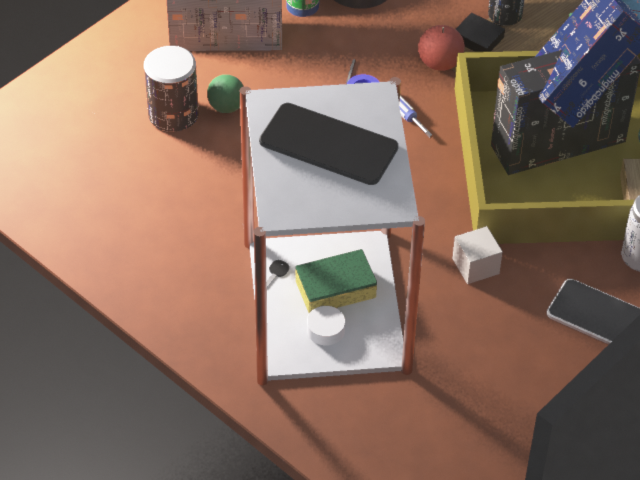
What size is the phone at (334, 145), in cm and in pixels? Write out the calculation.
Actual size ~ 16.1 cm
Endpoints: (269, 122), (388, 164)
Size in pixels = sqrt((388 - 269)**2 + (164 - 122)**2) = 126 px
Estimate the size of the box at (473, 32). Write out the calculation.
Actual size ~ 6.4 cm
Endpoints: (460, 25), (497, 44)
Size in pixels = sqrt((497 - 460)**2 + (44 - 25)**2) = 42 px
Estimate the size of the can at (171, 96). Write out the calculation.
Actual size ~ 12.5 cm
Endpoints: (169, 46), (173, 131)
Size in pixels = sqrt((173 - 169)**2 + (131 - 46)**2) = 85 px
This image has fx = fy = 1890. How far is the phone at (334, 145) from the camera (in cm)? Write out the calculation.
Depth = focal length * actual size / size in pixels = 1890 * 16.1 / 126 = 241.5 cm
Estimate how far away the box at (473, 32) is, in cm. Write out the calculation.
Depth = focal length * actual size / size in pixels = 1890 * 6.4 / 42 = 288.0 cm
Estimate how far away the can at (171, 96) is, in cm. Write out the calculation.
Depth = focal length * actual size / size in pixels = 1890 * 12.5 / 85 = 277.9 cm
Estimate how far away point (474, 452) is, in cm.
241.4
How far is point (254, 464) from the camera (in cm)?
343.8
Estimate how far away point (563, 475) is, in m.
2.00
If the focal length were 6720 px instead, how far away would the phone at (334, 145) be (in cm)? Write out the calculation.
Depth = focal length * actual size / size in pixels = 6720 * 16.1 / 126 = 858.7 cm
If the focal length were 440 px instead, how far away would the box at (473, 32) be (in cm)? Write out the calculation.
Depth = focal length * actual size / size in pixels = 440 * 6.4 / 42 = 67.0 cm
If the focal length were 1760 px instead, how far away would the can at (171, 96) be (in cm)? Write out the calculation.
Depth = focal length * actual size / size in pixels = 1760 * 12.5 / 85 = 258.8 cm
